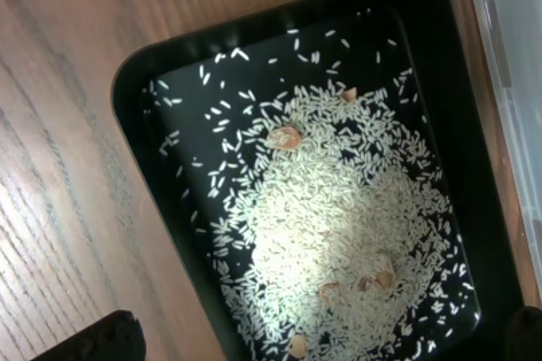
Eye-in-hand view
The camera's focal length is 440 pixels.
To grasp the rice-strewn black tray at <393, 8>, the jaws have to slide right.
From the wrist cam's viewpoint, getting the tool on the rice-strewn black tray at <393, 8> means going up.
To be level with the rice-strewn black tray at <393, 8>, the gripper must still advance 0.224 m.
